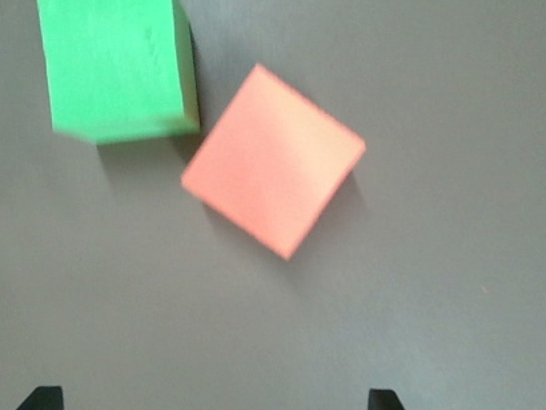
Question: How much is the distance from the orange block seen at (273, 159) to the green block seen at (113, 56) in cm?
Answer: 8.4 cm.

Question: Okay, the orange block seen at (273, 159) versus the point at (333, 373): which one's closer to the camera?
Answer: The orange block seen at (273, 159).

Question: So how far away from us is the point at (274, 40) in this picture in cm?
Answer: 28.7 cm.

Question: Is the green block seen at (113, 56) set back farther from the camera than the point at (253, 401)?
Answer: No.

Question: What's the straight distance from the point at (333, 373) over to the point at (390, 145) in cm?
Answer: 13.3 cm.

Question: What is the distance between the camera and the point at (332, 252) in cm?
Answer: 29.3 cm.

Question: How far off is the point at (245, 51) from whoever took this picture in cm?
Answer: 28.7 cm.

